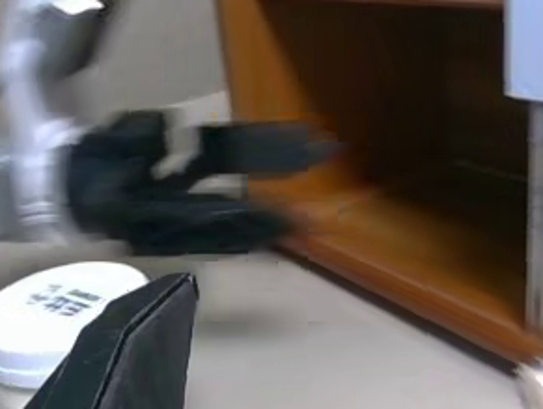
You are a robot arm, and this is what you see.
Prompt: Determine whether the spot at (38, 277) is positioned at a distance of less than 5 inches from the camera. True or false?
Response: False

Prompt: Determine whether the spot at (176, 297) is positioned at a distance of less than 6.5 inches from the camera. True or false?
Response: True

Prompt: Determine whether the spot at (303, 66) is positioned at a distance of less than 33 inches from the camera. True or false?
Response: True

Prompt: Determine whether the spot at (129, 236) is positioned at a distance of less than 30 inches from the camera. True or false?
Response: True

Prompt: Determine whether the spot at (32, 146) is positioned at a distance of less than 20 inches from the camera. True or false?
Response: True

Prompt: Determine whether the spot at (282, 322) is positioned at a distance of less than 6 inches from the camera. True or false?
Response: False

